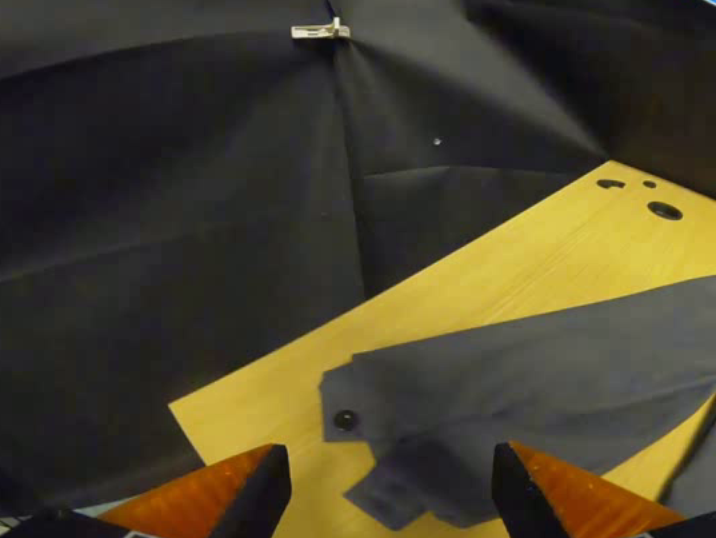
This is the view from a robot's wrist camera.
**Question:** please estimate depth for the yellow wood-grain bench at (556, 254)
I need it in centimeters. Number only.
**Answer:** 42.6

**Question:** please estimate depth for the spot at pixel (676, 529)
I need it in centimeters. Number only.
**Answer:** 5.9

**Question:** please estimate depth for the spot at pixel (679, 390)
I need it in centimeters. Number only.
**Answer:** 24.2

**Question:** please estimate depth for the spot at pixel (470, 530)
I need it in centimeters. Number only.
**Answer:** 19.0

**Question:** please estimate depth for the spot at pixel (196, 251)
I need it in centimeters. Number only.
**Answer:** 64.7

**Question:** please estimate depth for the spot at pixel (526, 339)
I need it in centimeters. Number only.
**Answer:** 30.8

